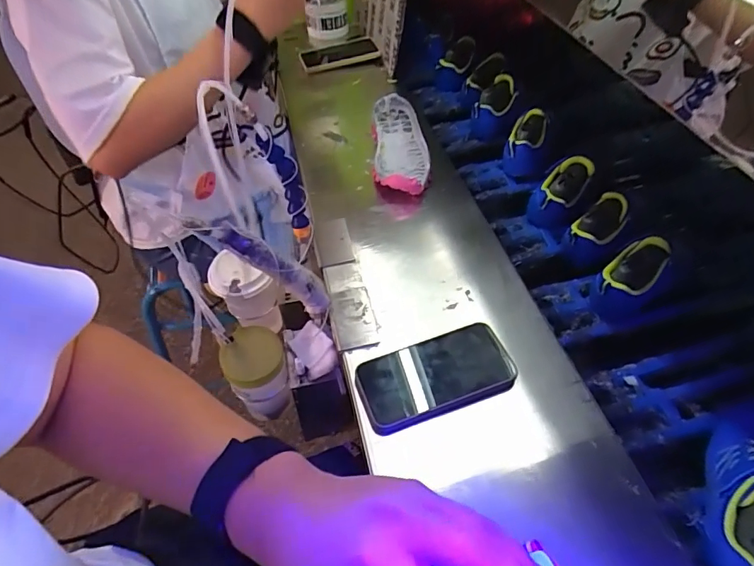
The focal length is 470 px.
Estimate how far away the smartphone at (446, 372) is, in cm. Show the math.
Edges: (362, 403), (505, 351)
Real span parallel to the image plane ≈ 16.1 cm
Apparent span = √((505 - 362)² + (403 - 351)²) = 152 px
Depth = focal length · real span / apparent span = 470 · 16.1 / 152 = 49.8 cm
